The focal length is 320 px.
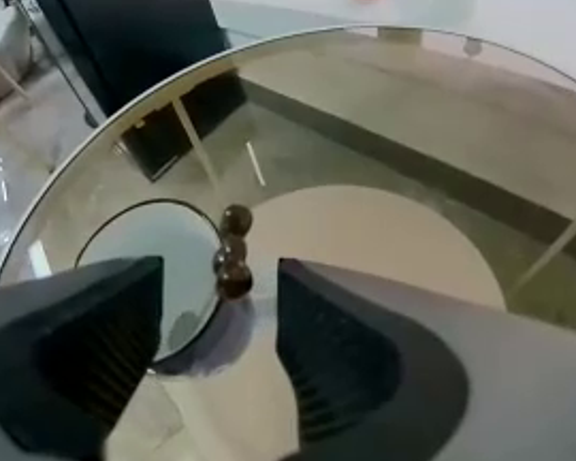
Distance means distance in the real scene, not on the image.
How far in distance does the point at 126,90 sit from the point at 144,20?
0.18 m

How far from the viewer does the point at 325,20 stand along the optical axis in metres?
0.53

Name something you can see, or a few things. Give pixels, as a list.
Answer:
- spoon [233, 248]

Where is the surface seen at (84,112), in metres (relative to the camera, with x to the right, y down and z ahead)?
(-0.930, -0.486, 1.214)

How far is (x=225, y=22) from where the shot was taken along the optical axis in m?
0.74

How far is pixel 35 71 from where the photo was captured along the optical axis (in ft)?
5.13

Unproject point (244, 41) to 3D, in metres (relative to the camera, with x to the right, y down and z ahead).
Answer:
(-0.107, -0.504, 0.763)

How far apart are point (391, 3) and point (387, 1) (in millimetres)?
14

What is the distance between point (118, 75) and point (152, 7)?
0.19 m

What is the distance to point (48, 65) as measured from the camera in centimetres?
157.3

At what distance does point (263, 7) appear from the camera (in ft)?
1.98

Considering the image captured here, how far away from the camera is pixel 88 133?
3.719 ft

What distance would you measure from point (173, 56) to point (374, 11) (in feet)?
1.73

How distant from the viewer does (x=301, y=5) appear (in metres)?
0.56

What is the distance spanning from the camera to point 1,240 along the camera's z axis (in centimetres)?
94.0
